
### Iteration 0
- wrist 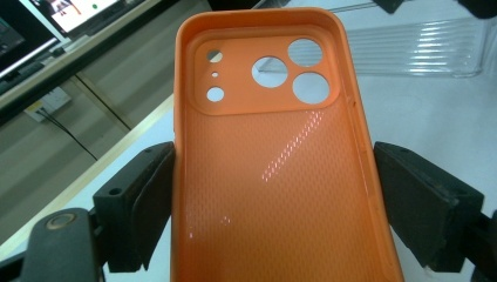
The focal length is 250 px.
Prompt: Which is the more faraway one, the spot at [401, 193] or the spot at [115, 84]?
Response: The more distant is the spot at [115, 84].

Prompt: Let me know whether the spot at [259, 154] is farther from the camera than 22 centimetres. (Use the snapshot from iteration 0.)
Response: Nope

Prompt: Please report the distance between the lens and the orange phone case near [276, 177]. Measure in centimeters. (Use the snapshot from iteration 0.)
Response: Around 8.8 centimetres.


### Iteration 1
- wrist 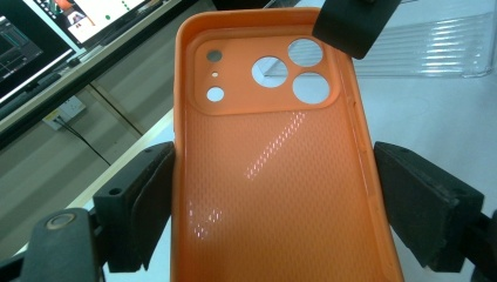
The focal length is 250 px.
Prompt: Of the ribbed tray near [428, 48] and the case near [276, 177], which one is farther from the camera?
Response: The ribbed tray is the more distant one.

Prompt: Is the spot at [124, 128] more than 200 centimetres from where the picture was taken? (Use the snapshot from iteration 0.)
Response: Nope

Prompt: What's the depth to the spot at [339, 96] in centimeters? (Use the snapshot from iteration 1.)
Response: Approximately 9.8 centimetres.

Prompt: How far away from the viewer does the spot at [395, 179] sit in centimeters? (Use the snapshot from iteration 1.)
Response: About 7.6 centimetres from the camera.

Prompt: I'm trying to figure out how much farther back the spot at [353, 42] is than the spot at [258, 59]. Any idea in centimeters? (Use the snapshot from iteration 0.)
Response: About 21.1 centimetres.

